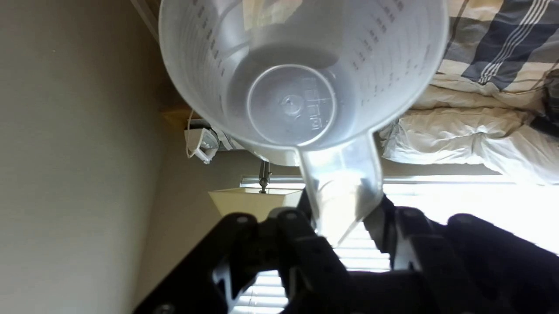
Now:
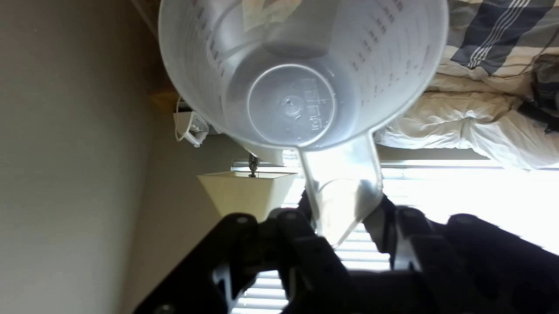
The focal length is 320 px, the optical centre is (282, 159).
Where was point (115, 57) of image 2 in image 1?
[129, 76]
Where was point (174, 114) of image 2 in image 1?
[185, 131]
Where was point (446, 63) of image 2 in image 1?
[456, 79]
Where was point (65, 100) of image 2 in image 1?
[80, 118]
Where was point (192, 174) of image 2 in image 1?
[203, 191]
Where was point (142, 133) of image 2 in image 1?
[152, 150]
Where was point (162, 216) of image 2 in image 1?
[171, 234]
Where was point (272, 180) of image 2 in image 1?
[284, 196]
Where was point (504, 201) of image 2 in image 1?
[518, 217]
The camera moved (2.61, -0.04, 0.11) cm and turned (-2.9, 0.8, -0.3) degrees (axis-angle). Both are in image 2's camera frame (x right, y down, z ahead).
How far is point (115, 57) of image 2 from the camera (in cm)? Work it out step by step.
Same point in image 1: (129, 76)
Lens distortion: small
Corrected for the turn = (129, 76) rotated by (2.9, -0.8, 0.3) degrees = (122, 57)
Parallax in x = 122 - 115 = 7 px, too small to triangulate
Depth by eye ~ 137.0 cm
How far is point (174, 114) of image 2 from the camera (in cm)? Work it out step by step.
Same point in image 1: (185, 131)
Lens distortion: small
Corrected for the turn = (185, 131) rotated by (2.9, -0.8, 0.3) degrees = (180, 114)
Parallax in x = 180 - 174 = 6 px, too small to triangulate
Depth by eye ~ 142.5 cm
